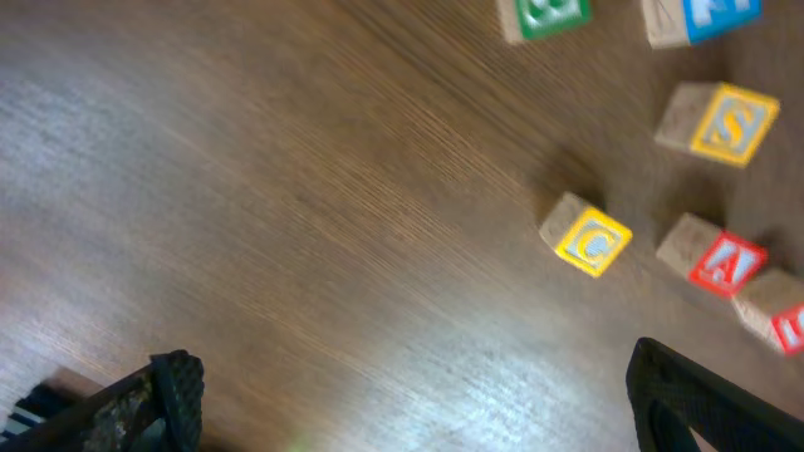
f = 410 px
Tell me: right or left, which direction moves the gripper away from the cube near (534, 19)? Answer: left
Is the robot's gripper left of the small block near (769, 303) in this frame? Answer: yes
To be placed on the cube near (534, 19), does the small block near (769, 303) have to go down or up in the frame? Answer: up
